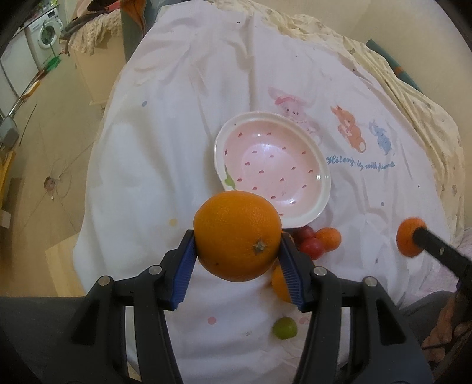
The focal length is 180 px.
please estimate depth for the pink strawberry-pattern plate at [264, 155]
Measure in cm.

29.5 centimetres

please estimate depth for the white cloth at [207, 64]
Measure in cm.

32.7 centimetres

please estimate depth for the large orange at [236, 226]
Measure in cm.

9.8 centimetres

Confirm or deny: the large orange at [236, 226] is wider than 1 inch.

Yes

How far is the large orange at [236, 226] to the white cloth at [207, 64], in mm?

378 millimetres

